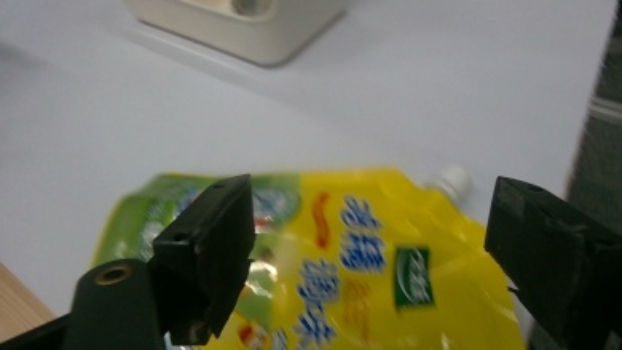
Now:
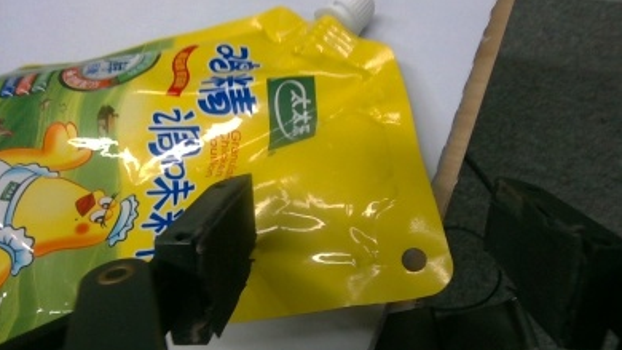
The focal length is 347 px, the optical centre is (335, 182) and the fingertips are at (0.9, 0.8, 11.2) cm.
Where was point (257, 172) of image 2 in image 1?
[387, 330]
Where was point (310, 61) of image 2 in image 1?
[425, 232]
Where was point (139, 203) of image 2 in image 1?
[287, 337]
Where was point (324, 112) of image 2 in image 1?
[438, 283]
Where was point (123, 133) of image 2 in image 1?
[278, 274]
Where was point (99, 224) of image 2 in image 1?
out of view
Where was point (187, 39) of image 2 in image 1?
[312, 178]
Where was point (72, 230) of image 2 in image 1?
out of view
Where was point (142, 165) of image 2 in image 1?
[291, 303]
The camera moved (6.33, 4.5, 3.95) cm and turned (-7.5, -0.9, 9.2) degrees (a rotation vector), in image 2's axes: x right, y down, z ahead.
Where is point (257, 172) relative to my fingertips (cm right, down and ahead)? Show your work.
Match in image 1: (387, 330)
Lens distortion: small
Corrected for the turn = (387, 330) rotated by (7.5, 0.9, -9.2) degrees = (409, 269)
Parallax in x = 409 - 257 = 152 px
Pixels from centre = 409 - 335 = 74 px
Depth = (focal length * move right - pixels from centre * move ahead) / parallax = (347 * 6.33 - 74 * 3.95) / 152 = (2196.51 - 292.3) / 152 = 1904.21 / 152 = 12.5 cm
Right of the camera = (x - centre x) * depth / focal length = (257 - 335) * 12.5 / 347 = -2.8 cm
Down from the camera = (y - centre y) * depth / focal length = (172 - 182) * 12.5 / 347 = -0.4 cm
Offset = (right, down, depth) - fingertips = (-2.8, -0.4, 12.5) - (0.9, 0.8, 11.2) = (-3.7, -1.2, 1.3) cm
Between the fingers? no
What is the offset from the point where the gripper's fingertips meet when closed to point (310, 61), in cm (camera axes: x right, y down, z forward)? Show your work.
Match in image 1: (425, 232)
Lens distortion: small
Corrected for the turn = (425, 232) rotated by (7.5, 0.9, -9.2) degrees = (433, 171)
Parallax in x = 433 - 310 = 123 px
Pixels from centre = 433 - 335 = 98 px
Depth = (focal length * move right - pixels from centre * move ahead) / parallax = (347 * 6.33 - 98 * 3.95) / 123 = (2196.51 - 387.1) / 123 = 1809.41 / 123 = 14.7 cm
Right of the camera = (x - centre x) * depth / focal length = (310 - 335) * 14.7 / 347 = -1.1 cm
Down from the camera = (y - centre y) * depth / focal length = (61 - 182) * 14.7 / 347 = -5.1 cm
Offset = (right, down, depth) - fingertips = (-1.1, -5.1, 14.7) - (0.9, 0.8, 11.2) = (-2.0, -5.9, 3.5) cm
Between the fingers? no
